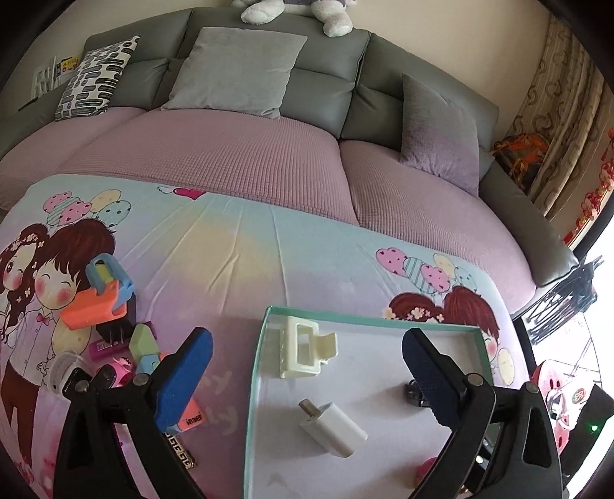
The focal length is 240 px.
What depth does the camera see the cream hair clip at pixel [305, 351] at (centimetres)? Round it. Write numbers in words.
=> nineteen centimetres
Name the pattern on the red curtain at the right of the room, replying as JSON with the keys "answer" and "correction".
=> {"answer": "swirling scrolls", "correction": "The curtain is beige-brown, not red."}
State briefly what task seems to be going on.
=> Sorting small items on a table
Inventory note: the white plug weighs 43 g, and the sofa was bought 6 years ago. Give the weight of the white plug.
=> 43 g
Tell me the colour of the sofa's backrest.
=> Grey-green
